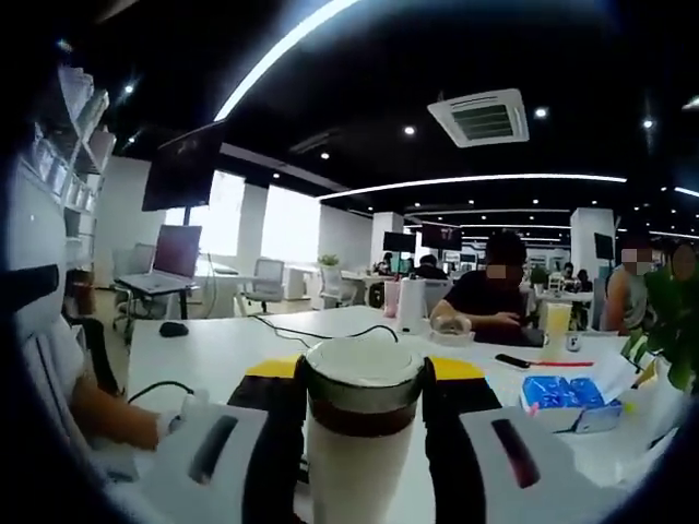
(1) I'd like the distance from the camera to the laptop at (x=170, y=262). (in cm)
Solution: 75.9 centimetres
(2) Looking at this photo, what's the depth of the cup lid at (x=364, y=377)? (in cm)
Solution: 8.4 centimetres
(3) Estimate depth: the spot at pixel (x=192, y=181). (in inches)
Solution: 27.0 inches
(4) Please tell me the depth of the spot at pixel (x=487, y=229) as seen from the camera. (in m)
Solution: 5.354 metres
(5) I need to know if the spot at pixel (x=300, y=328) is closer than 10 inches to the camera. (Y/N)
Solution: N
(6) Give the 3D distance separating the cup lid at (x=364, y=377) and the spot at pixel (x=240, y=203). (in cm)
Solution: 515.0 centimetres
